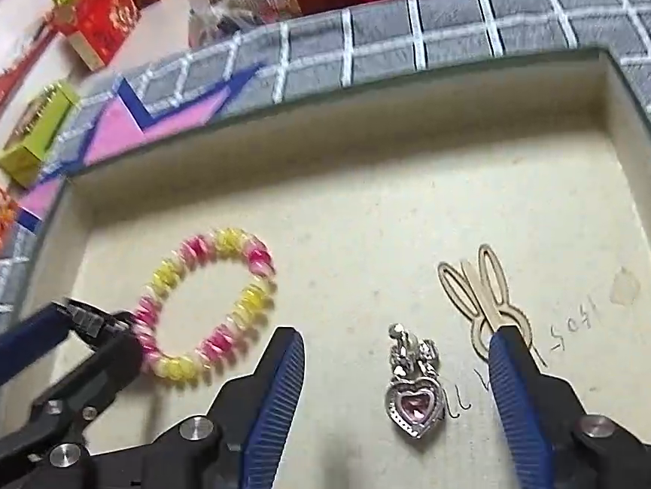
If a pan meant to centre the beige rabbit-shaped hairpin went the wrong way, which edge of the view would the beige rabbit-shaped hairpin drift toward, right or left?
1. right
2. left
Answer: 1.
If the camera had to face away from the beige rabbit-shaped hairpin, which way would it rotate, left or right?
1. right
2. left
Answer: 2.
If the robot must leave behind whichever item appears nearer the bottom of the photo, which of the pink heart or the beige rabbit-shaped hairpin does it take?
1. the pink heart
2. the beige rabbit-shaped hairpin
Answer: 2.
